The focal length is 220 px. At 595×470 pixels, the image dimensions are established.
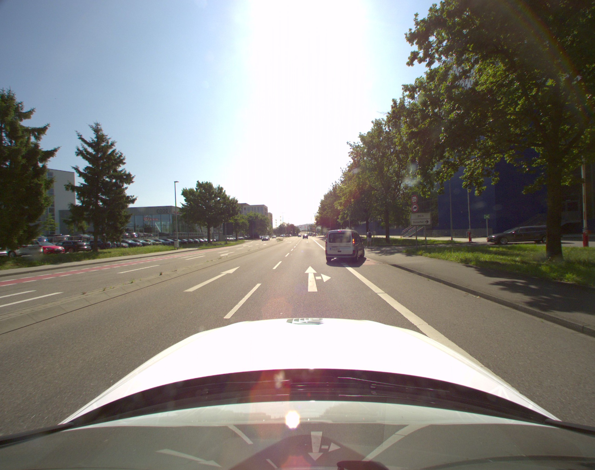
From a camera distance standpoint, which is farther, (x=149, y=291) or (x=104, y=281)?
(x=104, y=281)

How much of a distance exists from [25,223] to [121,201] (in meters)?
7.98

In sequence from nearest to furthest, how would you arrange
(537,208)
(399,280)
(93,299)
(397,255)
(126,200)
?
1. (93,299)
2. (399,280)
3. (397,255)
4. (126,200)
5. (537,208)

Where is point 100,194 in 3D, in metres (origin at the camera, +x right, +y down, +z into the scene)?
(-21.00, -4.10, 23.29)

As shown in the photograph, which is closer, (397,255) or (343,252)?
(343,252)

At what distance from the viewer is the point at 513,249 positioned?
547 inches

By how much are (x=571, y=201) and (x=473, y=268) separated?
3195 centimetres

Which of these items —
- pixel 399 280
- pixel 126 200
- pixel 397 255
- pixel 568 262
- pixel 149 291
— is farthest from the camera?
pixel 126 200

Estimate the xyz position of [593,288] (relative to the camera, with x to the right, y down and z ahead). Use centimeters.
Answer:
(646, 120, 494)

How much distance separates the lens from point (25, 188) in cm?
1540

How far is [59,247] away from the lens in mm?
22671

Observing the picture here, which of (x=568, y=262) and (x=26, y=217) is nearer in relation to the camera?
(x=568, y=262)

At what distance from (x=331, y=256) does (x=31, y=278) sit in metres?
14.7

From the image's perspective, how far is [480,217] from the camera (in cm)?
3128

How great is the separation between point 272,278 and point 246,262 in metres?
4.98

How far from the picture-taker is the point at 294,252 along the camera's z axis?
20013 mm

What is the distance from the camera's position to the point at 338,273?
866cm

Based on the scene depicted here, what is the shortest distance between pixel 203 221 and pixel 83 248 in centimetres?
2524

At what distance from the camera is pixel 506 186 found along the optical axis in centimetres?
2843

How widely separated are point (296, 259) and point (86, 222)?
22.5m

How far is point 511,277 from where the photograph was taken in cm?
640

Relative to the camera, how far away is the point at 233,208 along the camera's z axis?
50309 mm

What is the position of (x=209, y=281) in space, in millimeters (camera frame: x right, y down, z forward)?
(-3145, 1588, 7567)
